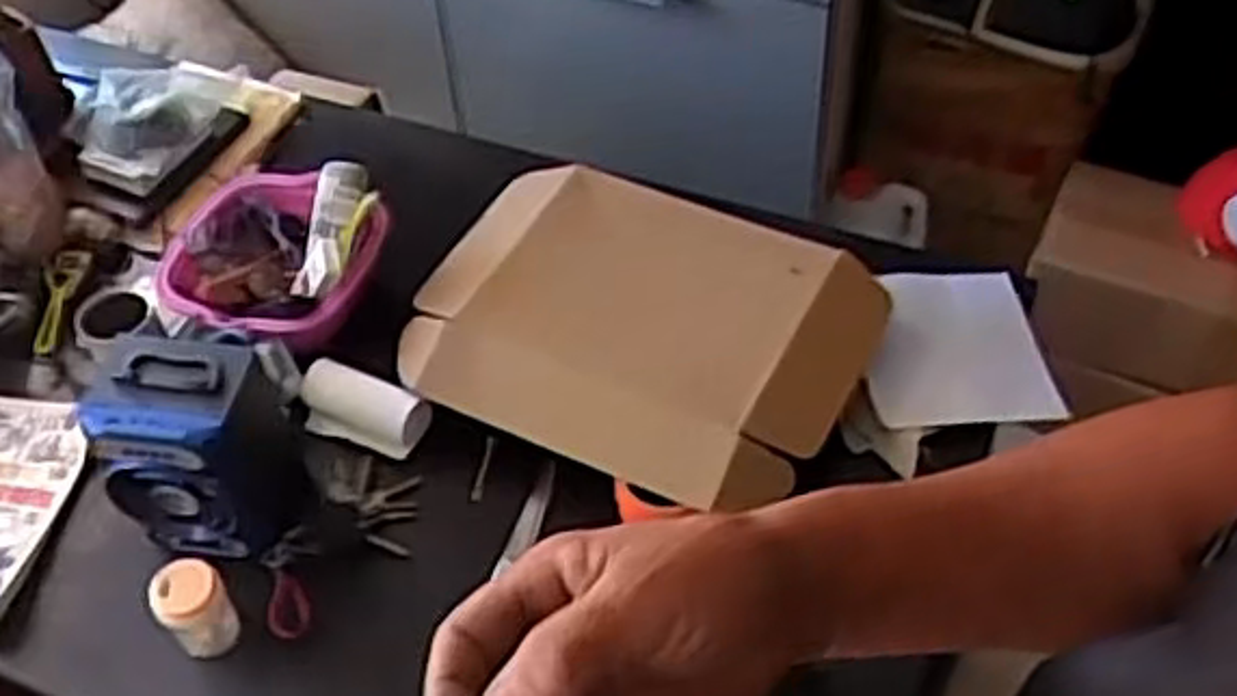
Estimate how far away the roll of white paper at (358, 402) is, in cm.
126.9
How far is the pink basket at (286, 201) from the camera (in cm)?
135.2
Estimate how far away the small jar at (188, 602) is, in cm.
111.4
